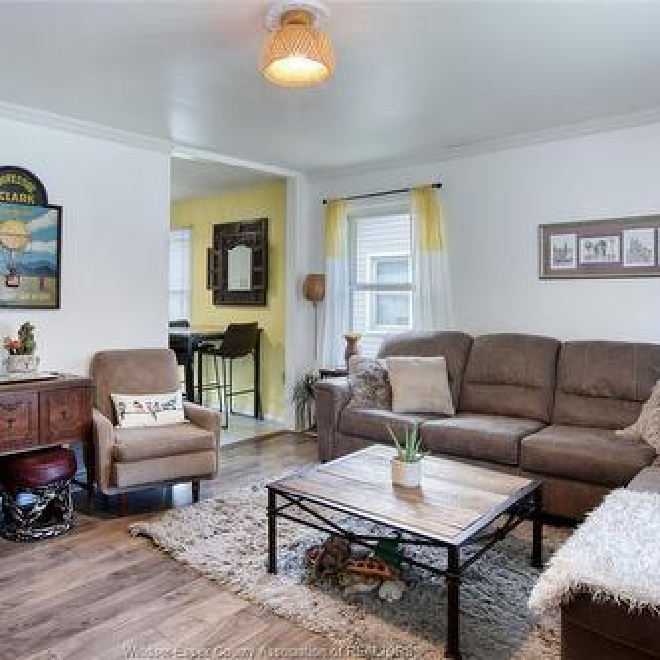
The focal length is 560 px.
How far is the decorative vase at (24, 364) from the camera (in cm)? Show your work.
Endpoints: (5, 362), (39, 362)
Actual span: about 18.6 cm
Span in pixels = 39 - 5 = 34 px
Depth = focal length * actual span / span in pixels = 560 * 18.6 / 34 = 306.4 cm
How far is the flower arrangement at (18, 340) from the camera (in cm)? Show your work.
Endpoints: (26, 321), (26, 354)
Actual span: about 19.0 cm
Span in pixels = 354 - 321 = 33 px
Depth = focal length * actual span / span in pixels = 560 * 19.0 / 33 = 322.4 cm
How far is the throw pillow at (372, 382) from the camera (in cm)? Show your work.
Endpoints: (369, 357), (369, 409)
Actual span: about 36.0 cm
Span in pixels = 409 - 357 = 52 px
Depth = focal length * actual span / span in pixels = 560 * 36.0 / 52 = 387.7 cm
